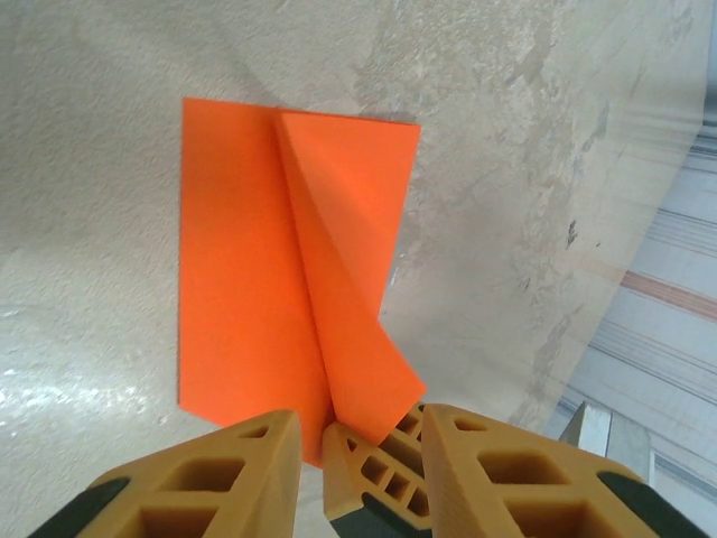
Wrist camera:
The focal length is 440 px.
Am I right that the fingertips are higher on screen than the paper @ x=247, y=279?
No.

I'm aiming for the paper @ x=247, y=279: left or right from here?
Left!

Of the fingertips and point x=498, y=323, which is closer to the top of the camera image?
Point x=498, y=323 is closer to the top edge than the fingertips.

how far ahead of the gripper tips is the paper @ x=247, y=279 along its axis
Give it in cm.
6.0 cm ahead.

